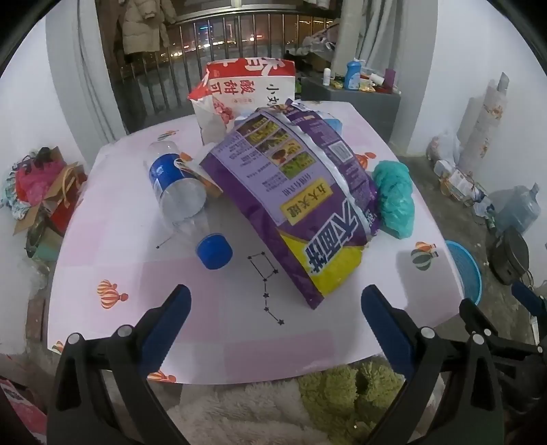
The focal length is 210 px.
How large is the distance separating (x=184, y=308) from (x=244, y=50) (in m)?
2.40

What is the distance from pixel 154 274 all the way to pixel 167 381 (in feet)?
0.40

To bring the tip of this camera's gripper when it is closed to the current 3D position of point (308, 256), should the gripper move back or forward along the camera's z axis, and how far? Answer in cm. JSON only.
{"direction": "forward", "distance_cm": 4.6}

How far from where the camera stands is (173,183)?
0.677 ft

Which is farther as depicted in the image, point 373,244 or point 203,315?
point 373,244

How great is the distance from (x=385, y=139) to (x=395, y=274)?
4.393ft

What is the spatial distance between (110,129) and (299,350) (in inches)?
57.87

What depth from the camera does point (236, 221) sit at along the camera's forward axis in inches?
10.07

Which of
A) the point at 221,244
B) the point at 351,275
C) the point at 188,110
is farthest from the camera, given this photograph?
the point at 188,110

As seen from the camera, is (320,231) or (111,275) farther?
(111,275)

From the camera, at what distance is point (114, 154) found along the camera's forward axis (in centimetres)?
40.6

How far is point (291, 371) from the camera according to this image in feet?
0.50

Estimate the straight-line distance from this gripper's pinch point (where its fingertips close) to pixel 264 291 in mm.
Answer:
74

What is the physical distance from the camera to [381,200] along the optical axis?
8.88 inches

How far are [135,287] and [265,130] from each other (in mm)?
225

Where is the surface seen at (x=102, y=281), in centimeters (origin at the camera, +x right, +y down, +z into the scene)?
(-22.1, 6.6, 20.0)

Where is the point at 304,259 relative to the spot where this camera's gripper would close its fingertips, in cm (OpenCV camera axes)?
(2.7, -1.0, 4.6)

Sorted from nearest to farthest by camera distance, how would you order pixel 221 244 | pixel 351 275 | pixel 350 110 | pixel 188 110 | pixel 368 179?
pixel 221 244 → pixel 351 275 → pixel 368 179 → pixel 350 110 → pixel 188 110

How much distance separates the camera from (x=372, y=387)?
0.14m

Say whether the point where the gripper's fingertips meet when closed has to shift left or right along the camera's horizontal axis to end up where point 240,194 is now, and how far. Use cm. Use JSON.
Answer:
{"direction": "left", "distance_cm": 2.7}

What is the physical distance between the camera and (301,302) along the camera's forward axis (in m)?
0.19

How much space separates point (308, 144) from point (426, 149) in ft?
5.08

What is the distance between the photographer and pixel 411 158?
45.89 inches

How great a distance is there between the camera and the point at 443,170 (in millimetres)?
1006

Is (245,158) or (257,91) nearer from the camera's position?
(245,158)

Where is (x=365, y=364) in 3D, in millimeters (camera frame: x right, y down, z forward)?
(84, 123, 152)

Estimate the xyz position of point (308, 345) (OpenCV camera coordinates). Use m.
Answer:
(0.031, 0.102, 0.166)
